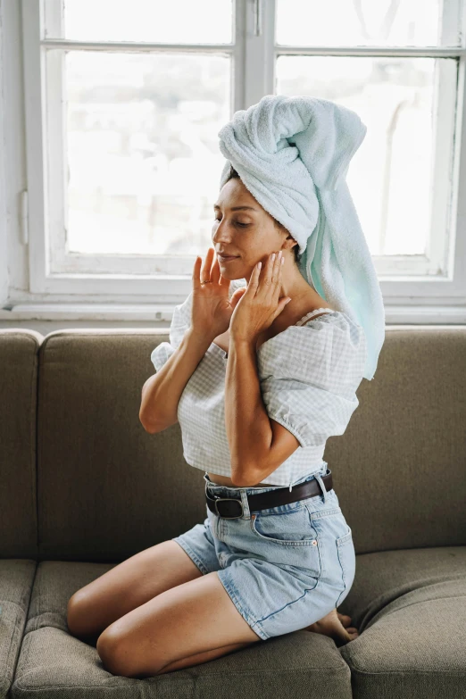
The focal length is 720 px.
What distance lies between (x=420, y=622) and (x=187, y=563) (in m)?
0.53

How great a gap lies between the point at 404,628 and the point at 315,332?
660 mm

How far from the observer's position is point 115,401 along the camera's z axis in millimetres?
1908

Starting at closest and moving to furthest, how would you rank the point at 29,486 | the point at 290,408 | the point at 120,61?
1. the point at 290,408
2. the point at 29,486
3. the point at 120,61

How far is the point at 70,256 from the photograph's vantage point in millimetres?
2439

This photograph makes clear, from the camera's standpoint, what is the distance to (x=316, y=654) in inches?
55.6

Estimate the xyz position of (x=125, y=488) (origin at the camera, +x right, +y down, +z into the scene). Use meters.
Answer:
(-0.28, 0.37, 1.90)

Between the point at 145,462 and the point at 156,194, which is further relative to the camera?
the point at 156,194

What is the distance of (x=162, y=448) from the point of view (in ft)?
6.26

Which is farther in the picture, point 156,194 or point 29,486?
point 156,194

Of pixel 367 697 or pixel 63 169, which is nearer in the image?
pixel 367 697

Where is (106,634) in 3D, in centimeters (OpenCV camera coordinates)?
(-26, 58, 145)

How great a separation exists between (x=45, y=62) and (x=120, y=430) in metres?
1.23

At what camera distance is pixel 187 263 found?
2.46 m

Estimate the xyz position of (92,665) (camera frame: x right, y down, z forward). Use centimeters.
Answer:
(-28, 62, 142)

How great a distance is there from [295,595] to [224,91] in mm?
1642

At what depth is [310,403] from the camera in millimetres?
1397

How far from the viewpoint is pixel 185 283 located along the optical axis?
2383mm

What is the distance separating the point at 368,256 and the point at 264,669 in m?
0.86

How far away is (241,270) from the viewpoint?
5.02 feet

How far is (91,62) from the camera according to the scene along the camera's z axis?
235 centimetres

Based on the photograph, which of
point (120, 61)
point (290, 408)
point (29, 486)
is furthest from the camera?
point (120, 61)

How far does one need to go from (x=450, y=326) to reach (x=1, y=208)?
1474 millimetres
